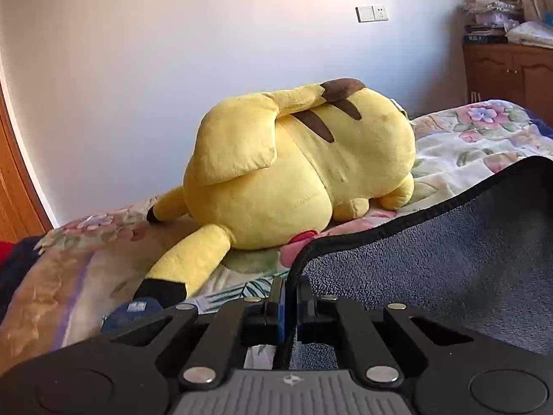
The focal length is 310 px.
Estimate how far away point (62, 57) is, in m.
1.03
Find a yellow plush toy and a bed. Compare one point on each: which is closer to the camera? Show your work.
Yellow plush toy: pixel (290, 174), depth ≈ 43.0 cm
Bed: pixel (477, 140), depth ≈ 66.3 cm
Compare the depths: 43.0 < 66.3
Closer to the camera: yellow plush toy
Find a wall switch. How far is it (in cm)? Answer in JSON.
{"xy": [368, 12], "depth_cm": 128.7}
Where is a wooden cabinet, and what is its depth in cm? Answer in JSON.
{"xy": [540, 82], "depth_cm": 100.8}
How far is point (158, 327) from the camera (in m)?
0.08
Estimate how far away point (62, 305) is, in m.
0.36
